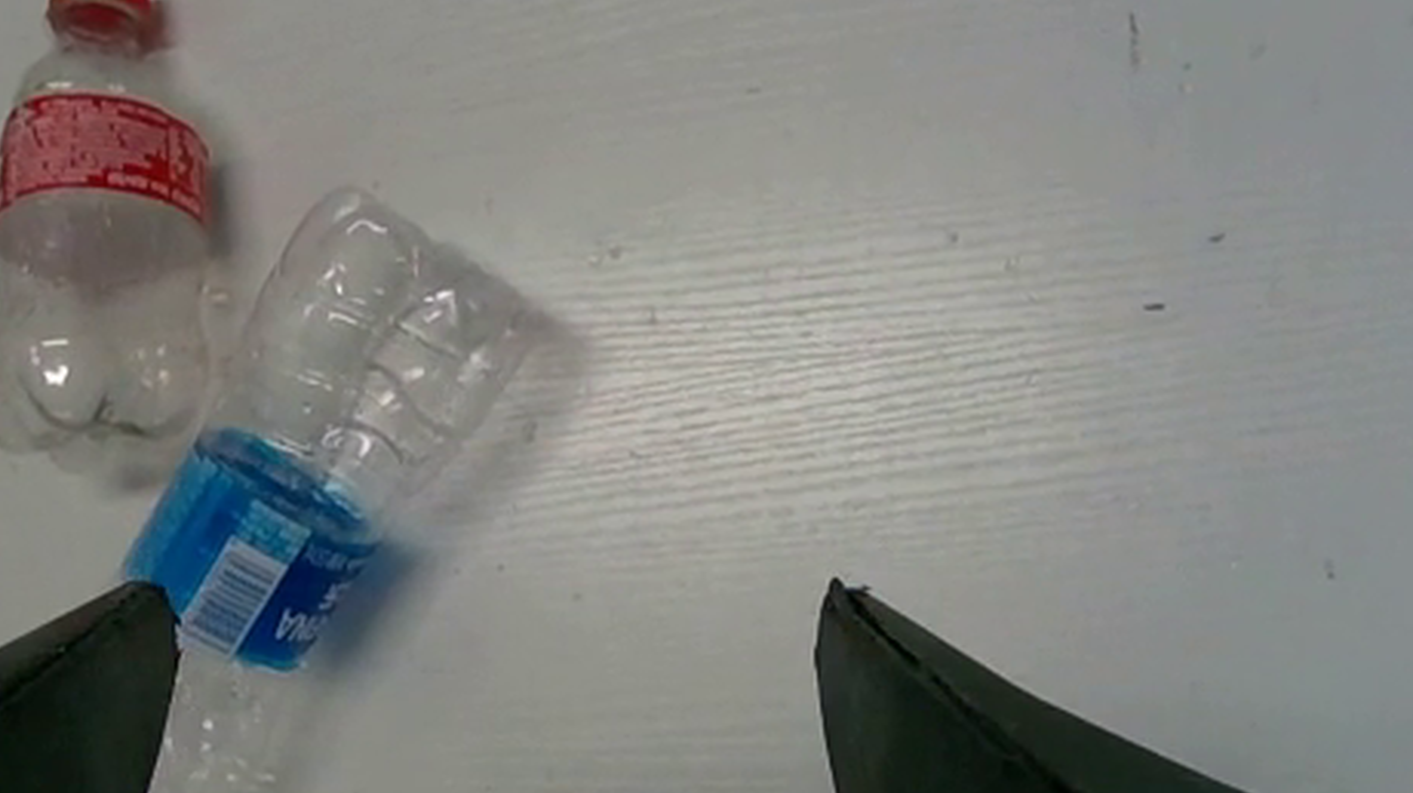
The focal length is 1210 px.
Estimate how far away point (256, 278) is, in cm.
37.6
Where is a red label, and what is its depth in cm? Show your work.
Pixel: (109, 142)
Edges: (0, 151), (206, 161)
Size in pixels = √((206 - 0)² + (161 - 151)²) = 206 px
Real size ≈ 5.8 cm
Distance from the camera = focal length · real size / size in pixels = 1210 · 5.8 / 206 = 34.1 cm
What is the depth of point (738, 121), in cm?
33.3
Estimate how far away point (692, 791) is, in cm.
32.1
